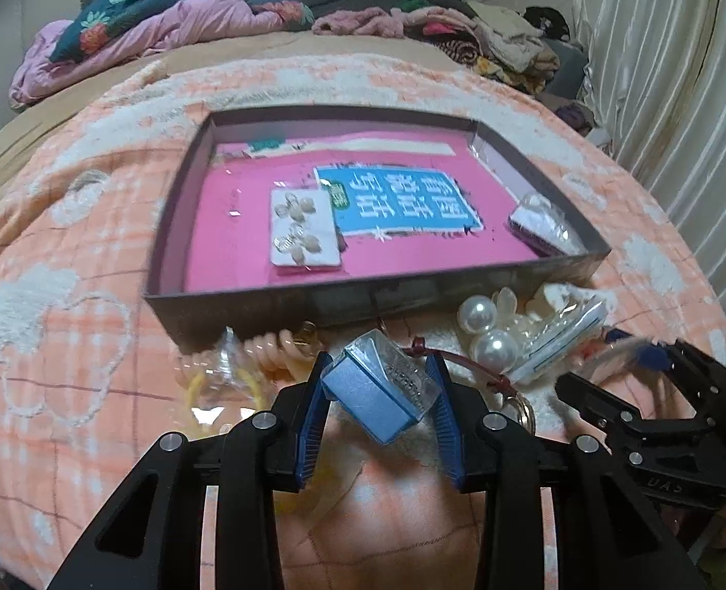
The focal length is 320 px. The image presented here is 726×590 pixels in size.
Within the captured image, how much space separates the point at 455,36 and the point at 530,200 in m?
1.58

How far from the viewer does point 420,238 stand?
0.21m

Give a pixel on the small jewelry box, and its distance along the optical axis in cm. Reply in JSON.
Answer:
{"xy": [378, 395], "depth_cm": 8.6}

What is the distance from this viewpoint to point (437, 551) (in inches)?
4.15

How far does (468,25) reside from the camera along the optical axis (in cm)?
113.3

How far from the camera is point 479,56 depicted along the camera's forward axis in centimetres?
124.3

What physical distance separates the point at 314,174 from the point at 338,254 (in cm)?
9.3

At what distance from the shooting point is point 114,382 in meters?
0.12

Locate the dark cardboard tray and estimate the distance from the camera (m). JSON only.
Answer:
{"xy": [255, 313], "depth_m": 0.132}

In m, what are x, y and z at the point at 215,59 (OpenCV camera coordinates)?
(-0.413, -0.634, 0.614)

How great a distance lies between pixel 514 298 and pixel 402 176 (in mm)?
153

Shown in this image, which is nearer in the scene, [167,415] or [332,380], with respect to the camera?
[332,380]

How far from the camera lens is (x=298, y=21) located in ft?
3.28

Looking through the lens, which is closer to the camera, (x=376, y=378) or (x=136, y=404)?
(x=376, y=378)

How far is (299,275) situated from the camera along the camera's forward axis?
0.582 ft

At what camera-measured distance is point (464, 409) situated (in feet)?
0.26

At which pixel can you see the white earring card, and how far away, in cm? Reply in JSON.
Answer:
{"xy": [304, 236], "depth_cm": 18.4}

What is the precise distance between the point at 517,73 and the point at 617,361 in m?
1.83

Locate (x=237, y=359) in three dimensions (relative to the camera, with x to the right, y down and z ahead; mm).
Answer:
(-55, 28, 129)

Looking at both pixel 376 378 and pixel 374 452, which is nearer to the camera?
pixel 376 378

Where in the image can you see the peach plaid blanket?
(70,318)
